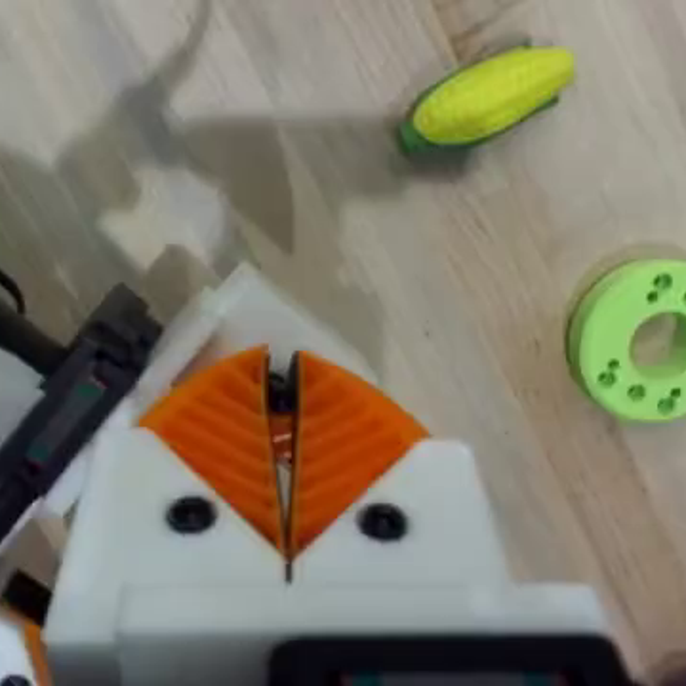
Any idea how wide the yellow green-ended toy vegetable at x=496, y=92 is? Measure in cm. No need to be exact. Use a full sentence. The width across the yellow green-ended toy vegetable at x=496, y=92 works out to 4 centimetres.
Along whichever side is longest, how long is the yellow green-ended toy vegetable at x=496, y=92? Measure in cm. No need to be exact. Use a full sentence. Measured along its longest side, the yellow green-ended toy vegetable at x=496, y=92 is about 9 centimetres.
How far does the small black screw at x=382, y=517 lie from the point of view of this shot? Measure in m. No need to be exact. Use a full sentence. The small black screw at x=382, y=517 sits 0.13 metres from the camera.
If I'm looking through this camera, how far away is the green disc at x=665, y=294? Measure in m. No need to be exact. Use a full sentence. The camera sees the green disc at x=665, y=294 at a depth of 0.36 metres.
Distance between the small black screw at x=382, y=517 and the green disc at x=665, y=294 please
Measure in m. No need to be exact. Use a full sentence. The Euclidean distance from the small black screw at x=382, y=517 to the green disc at x=665, y=294 measures 0.31 metres.
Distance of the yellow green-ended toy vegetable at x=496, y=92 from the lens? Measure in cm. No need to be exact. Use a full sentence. Looking through the camera, the yellow green-ended toy vegetable at x=496, y=92 is about 33 centimetres away.
